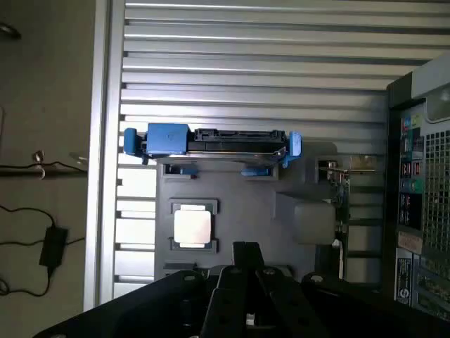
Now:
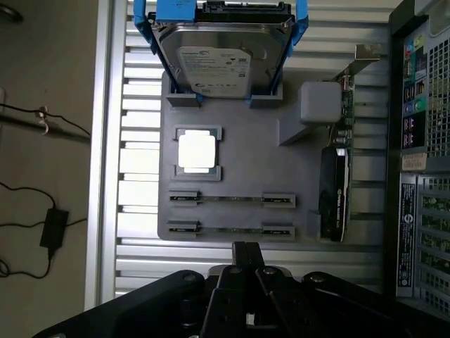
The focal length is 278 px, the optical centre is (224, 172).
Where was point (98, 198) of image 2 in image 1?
[94, 269]
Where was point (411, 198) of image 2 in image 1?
[407, 273]
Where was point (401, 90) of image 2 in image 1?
[398, 164]
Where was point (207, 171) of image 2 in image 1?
[202, 246]
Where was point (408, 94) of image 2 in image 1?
[405, 169]
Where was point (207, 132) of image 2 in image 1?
[203, 206]
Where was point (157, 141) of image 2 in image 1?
[153, 211]
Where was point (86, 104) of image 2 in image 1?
[84, 122]
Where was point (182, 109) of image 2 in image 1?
[177, 181]
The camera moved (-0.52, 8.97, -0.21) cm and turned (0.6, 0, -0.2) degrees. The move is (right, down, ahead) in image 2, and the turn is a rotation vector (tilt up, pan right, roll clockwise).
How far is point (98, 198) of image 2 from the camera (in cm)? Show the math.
In image 1: (94, 269)
Lens distortion: small
Without the rotation = (94, 269) rotated by (-0.6, 0, 0.2) degrees = (93, 272)
Shift in y = 272 − 198 = 74 px
Pixels from centre = 272 − 172 = 100 px
Depth = (focal length × move down − pixels from centre × move ahead) / shift = (278 × 8.97 − 100 × (-0.21)) / 74 = (2493.66 − (-21)) / 74 = 2514.66 / 74 = 34.0 cm
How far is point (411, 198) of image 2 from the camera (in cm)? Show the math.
In image 1: (407, 273)
Lens distortion: small
Without the rotation = (407, 273) rotated by (-0.6, 0, 0.2) degrees = (407, 277)
Shift in y = 277 − 198 = 79 px
Pixels from centre = 277 − 172 = 105 px
Depth = (focal length × move down − pixels from centre × move ahead) / shift = (278 × 8.97 − 105 × (-0.21)) / 79 = (2493.66 − (-22.05)) / 79 = 2515.71 / 79 = 31.8 cm
